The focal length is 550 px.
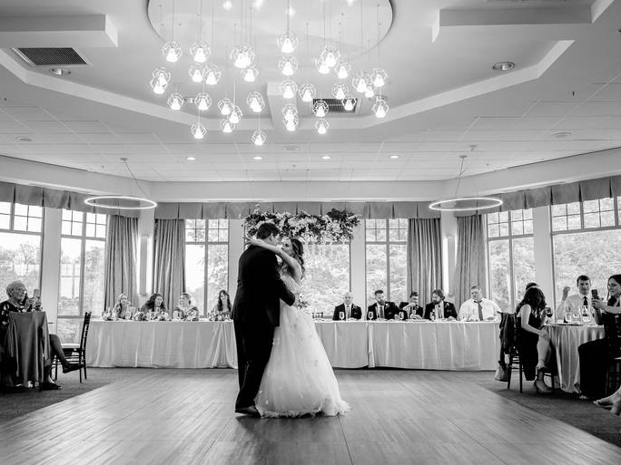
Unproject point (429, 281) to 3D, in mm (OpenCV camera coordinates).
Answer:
(2825, 1165, 13030)

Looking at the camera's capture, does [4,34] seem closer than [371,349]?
Yes

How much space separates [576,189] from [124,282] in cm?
989

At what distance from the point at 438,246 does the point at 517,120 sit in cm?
528

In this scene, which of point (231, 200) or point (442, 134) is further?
point (231, 200)

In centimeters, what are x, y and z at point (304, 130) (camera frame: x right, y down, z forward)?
(-9, -155, 832)

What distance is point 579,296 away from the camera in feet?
27.9

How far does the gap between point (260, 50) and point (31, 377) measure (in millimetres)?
4842

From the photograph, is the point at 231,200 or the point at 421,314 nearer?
the point at 421,314

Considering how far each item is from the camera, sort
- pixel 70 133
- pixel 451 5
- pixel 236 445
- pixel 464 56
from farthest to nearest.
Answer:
pixel 70 133 > pixel 464 56 > pixel 451 5 > pixel 236 445

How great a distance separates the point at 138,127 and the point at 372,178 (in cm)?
590

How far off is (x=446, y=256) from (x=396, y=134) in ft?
17.6

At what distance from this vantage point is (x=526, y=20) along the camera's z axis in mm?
5212

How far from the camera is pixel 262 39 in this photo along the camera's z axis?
595cm

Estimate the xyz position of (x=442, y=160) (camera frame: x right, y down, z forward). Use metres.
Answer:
(2.60, -1.41, 10.90)

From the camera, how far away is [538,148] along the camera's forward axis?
10000 millimetres

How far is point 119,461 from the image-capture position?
342cm

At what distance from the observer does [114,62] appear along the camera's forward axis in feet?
21.0

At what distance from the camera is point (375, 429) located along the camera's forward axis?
4.46m

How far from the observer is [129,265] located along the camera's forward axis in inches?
502

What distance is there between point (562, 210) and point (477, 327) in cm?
427

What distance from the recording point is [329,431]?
14.1ft

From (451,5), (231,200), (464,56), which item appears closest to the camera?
(451,5)
